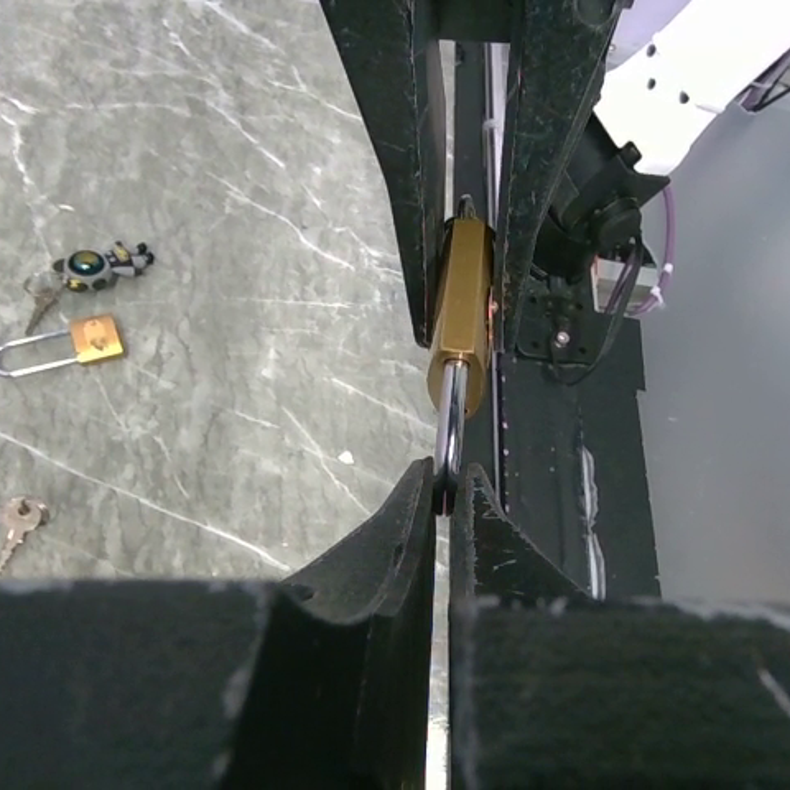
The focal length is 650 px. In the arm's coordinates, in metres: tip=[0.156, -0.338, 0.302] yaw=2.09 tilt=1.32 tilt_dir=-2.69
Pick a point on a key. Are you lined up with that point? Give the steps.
Key: at (41, 293)
Going straight down, the gripper lands at: (451, 475)
Error right in the image ≈ -0.218 m
Error up in the image ≈ 0.188 m
Image right, in the arm's axes = (cos(yaw), sin(yaw)) = (cos(2.09), sin(2.09)) = (-0.496, 0.868)
Image up, in the arm's axes = (-sin(yaw), cos(yaw)) = (-0.868, -0.496)
Move = error right × image right + error up × image up = -0.218 × (-0.496, 0.868) + 0.188 × (-0.868, -0.496) = (-0.055, -0.282) m
Goal = tip + move = (0.156, -0.338) + (-0.055, -0.282) = (0.101, -0.620) m
Distance to move = √((-0.055)² + (-0.282)²) = 0.287 m
Lined up (within 0.02 m)? 0.287 ≥ 0.02, so no
